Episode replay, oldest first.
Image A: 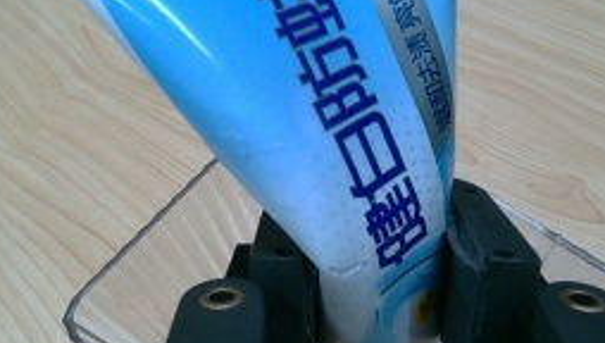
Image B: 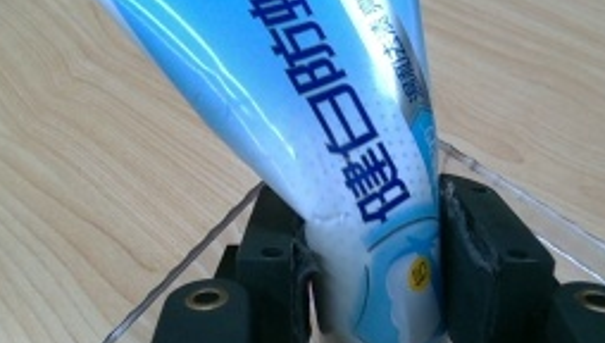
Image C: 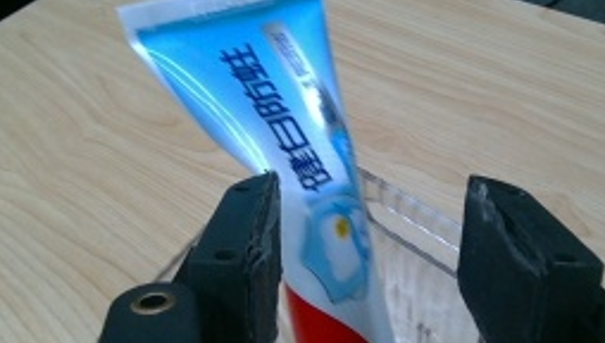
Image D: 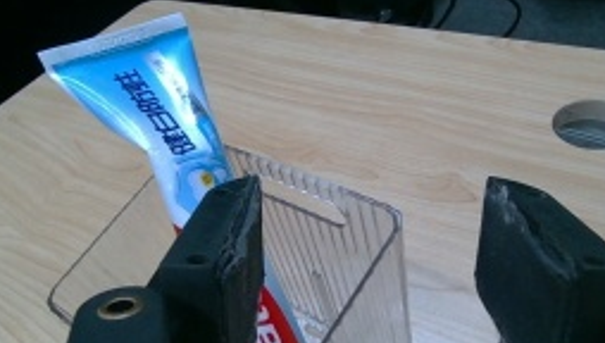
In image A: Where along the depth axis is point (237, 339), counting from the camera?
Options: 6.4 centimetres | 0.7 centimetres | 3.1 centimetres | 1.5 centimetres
6.4 centimetres
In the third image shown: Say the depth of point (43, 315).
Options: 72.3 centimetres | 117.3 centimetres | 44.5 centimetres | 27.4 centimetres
27.4 centimetres
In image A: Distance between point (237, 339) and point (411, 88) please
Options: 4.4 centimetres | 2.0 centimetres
4.4 centimetres
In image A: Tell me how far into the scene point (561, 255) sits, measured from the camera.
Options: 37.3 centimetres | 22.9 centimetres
22.9 centimetres
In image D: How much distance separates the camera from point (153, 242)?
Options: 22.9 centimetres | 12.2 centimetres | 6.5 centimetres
22.9 centimetres
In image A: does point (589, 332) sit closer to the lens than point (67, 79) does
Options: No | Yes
Yes
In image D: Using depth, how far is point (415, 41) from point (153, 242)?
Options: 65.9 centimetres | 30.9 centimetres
30.9 centimetres
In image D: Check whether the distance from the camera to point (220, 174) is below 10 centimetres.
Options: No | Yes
No
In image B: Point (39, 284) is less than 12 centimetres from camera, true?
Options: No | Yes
No
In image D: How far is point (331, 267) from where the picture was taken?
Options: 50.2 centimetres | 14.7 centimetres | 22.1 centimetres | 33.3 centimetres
22.1 centimetres
